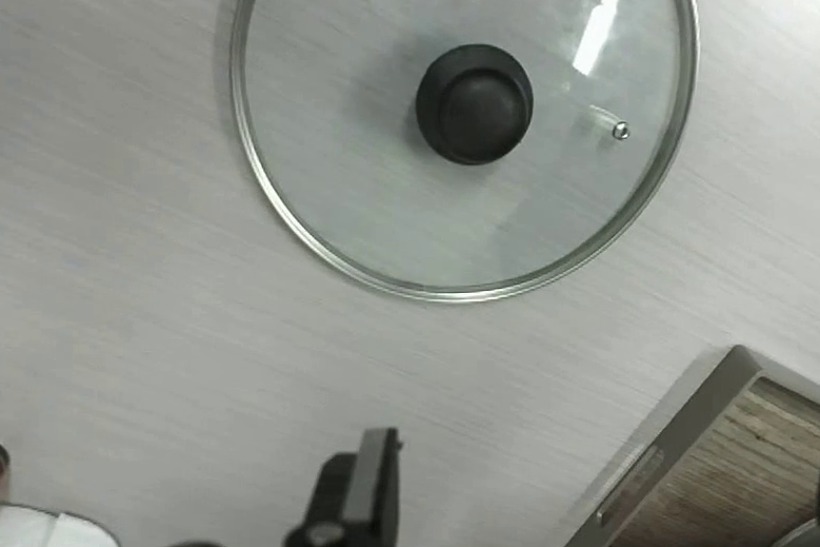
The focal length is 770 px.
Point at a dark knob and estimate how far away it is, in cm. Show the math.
Pixel: (476, 101)
Edges: (473, 44), (473, 163)
Apparent size = 163 - 44 = 119 px
True size ≈ 5.6 cm
Depth = focal length * true size / apparent size = 770 * 5.6 / 119 = 36.2 cm
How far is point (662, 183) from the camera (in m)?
0.457
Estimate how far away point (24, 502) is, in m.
0.538
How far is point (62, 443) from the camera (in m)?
0.513
